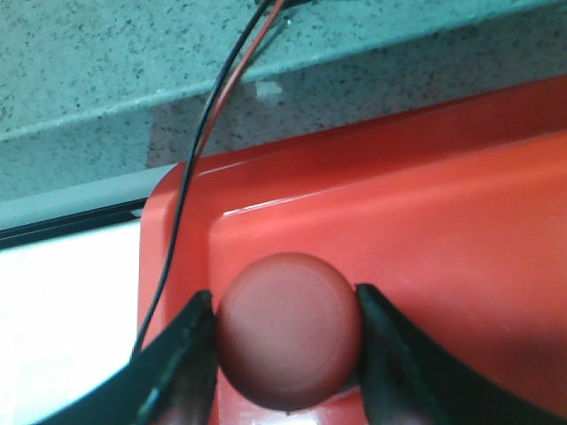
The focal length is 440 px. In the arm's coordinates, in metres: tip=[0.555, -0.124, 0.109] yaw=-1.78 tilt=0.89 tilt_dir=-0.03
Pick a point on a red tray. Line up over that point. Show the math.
Red tray: pixel (436, 205)
Spot straight below the gripper: (292, 322)
Gap right in the image ≈ 0.054 m
Gap up in the image ≈ 0.072 m
Image right, in the arm's axes = (cos(yaw), sin(yaw)) = (cos(-1.78), sin(-1.78)) = (-0.208, -0.978)
Image up, in the arm's axes = (-sin(yaw), cos(yaw)) = (0.978, -0.208)
Move = gap right × image right + gap up × image up = 0.054 × (-0.208, -0.978) + 0.072 × (0.978, -0.208) = (0.059, -0.068) m
Target = tip + move = (0.555, -0.124) + (0.059, -0.068) = (0.614, -0.192) m
Length of the move = √(0.059² + (-0.068)²) = 0.090 m
Lined up before the move (within 0.02 m)? 0.090 ≥ 0.02, so no
